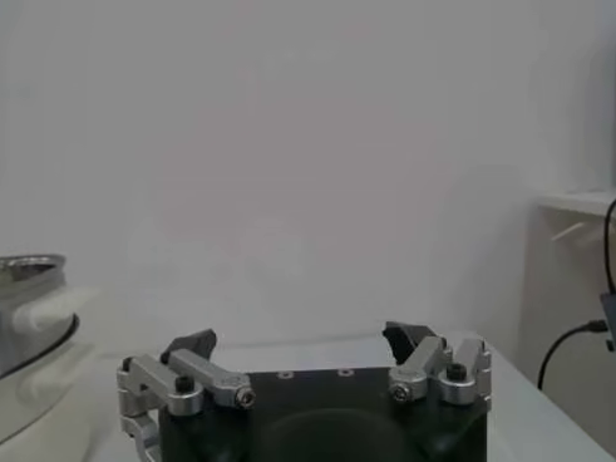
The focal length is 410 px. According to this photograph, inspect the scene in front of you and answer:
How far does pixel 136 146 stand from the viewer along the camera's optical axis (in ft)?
2.140

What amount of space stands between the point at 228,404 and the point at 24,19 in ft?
2.413

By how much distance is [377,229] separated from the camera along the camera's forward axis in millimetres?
695

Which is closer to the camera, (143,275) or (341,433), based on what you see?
(341,433)

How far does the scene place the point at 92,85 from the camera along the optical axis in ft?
2.074

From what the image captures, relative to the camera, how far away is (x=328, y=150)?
66.8cm

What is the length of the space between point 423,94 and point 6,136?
2.207 ft

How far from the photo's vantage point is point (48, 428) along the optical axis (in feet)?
1.240

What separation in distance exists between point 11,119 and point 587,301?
100.8cm

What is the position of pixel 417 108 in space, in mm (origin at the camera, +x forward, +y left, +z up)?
(663, -169, 191)

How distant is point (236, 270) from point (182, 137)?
235mm

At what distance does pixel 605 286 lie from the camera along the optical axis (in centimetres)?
72.7

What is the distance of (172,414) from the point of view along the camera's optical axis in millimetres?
138

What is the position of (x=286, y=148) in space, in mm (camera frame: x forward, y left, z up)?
(664, 36, 131)

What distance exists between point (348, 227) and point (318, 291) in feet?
0.397

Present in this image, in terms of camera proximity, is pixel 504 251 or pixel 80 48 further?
pixel 504 251

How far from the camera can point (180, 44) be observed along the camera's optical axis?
628 mm

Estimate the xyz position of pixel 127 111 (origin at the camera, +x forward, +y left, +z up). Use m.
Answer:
(0.642, 0.289, 0.191)

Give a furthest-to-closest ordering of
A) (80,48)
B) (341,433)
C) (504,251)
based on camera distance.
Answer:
(504,251), (80,48), (341,433)

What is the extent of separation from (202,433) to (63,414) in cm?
37.4

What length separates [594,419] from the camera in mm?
747

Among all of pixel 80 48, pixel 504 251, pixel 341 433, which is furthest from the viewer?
pixel 504 251
